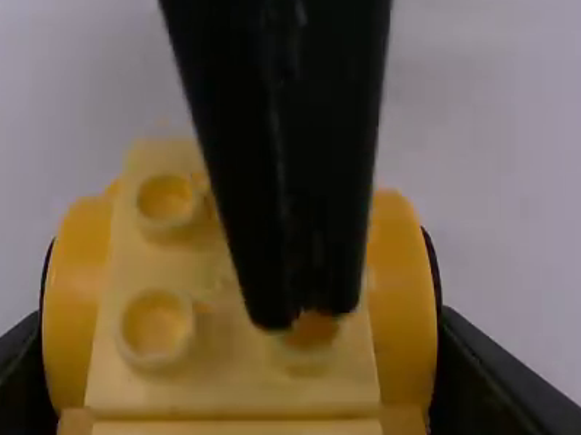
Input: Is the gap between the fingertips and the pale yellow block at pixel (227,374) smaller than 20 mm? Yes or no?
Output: no
